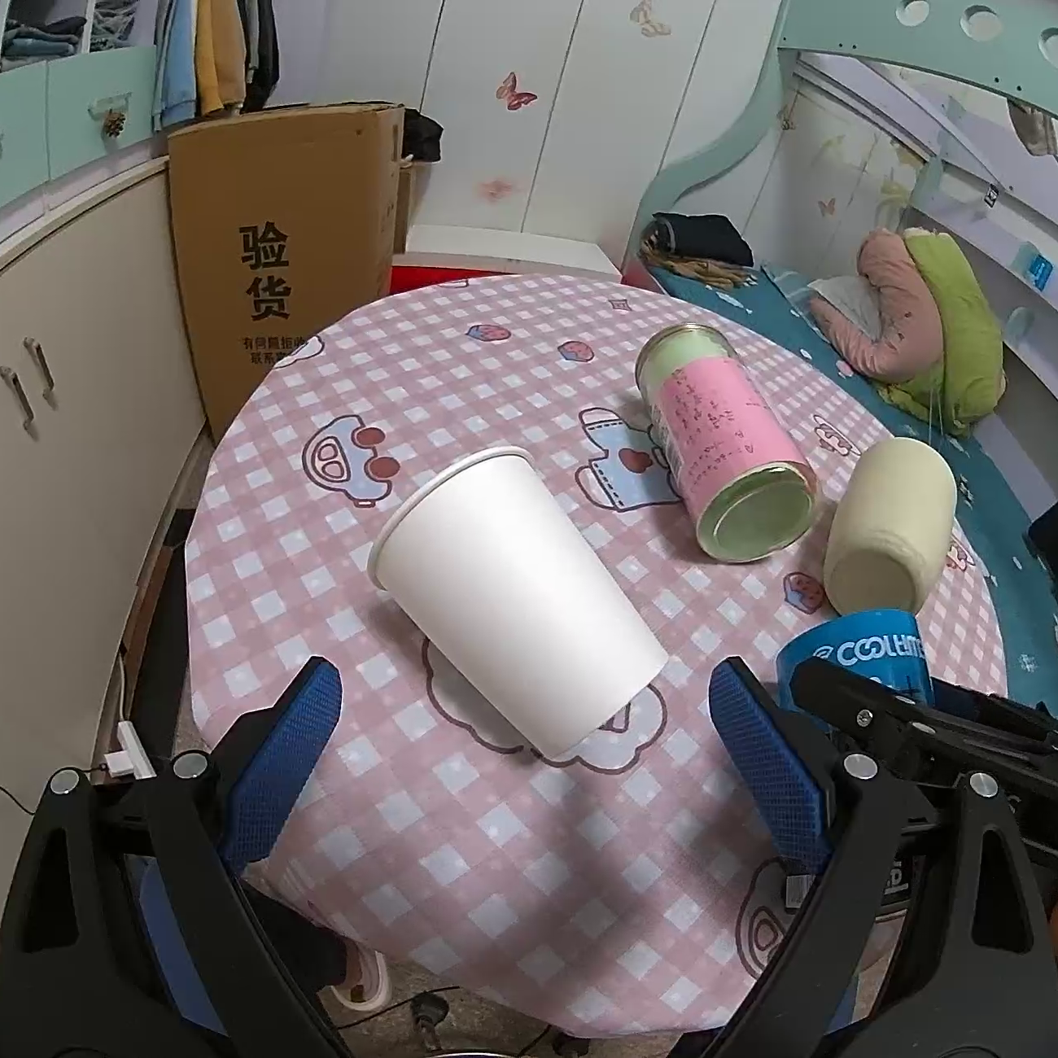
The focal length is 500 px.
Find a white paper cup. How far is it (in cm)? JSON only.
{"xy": [481, 556], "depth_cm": 14.3}
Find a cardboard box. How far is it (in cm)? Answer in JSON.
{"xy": [281, 200], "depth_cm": 69.0}
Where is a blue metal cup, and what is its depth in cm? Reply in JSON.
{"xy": [879, 644], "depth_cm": 14.3}
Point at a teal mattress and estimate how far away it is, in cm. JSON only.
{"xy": [770, 310], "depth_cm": 133.5}
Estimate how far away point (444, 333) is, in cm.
33.7
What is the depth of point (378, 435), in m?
0.255
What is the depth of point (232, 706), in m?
0.150
